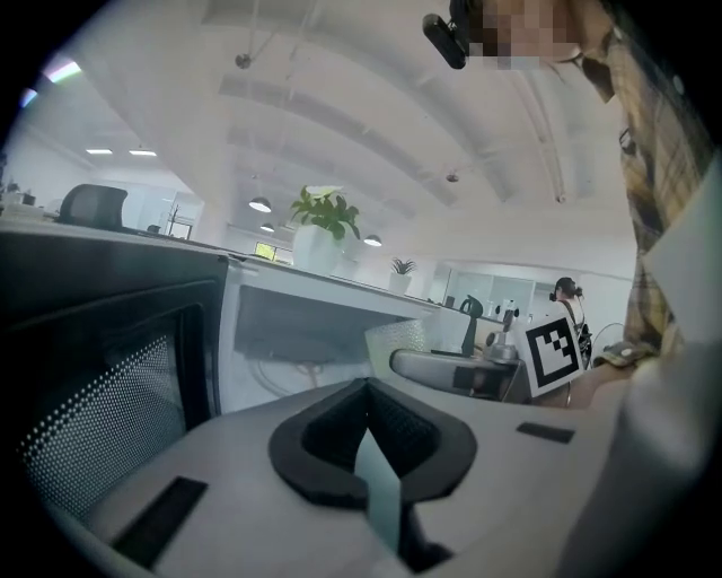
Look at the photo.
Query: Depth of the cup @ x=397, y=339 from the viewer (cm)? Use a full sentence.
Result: The distance from the camera to the cup @ x=397, y=339 is 18 centimetres.
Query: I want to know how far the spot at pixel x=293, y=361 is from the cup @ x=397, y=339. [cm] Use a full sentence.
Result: The direct distance between the spot at pixel x=293, y=361 and the cup @ x=397, y=339 works out to 27 centimetres.
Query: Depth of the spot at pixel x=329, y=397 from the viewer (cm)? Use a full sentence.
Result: The range from the camera to the spot at pixel x=329, y=397 is 8 centimetres.
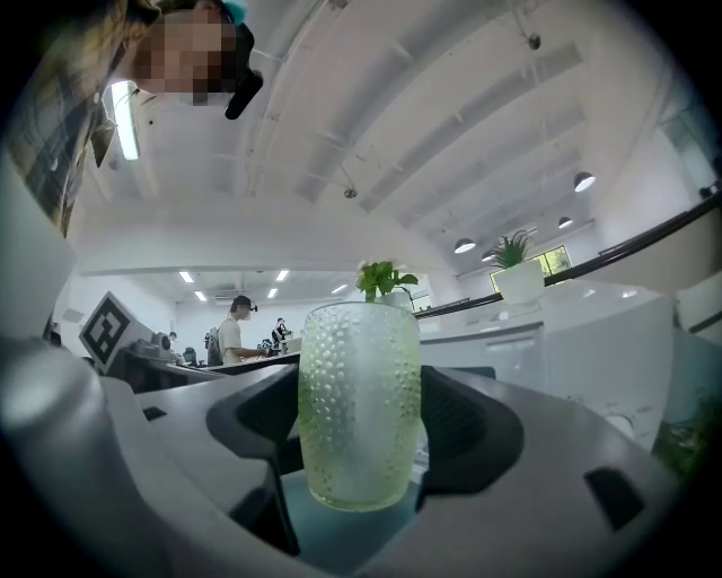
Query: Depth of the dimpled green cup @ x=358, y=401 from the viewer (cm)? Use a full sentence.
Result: The distance from the camera to the dimpled green cup @ x=358, y=401 is 7 centimetres.
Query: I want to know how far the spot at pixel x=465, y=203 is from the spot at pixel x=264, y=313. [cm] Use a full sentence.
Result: The direct distance between the spot at pixel x=465, y=203 and the spot at pixel x=264, y=313 works out to 650 centimetres.
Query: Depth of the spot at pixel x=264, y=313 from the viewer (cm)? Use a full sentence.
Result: The range from the camera to the spot at pixel x=264, y=313 is 494 centimetres.
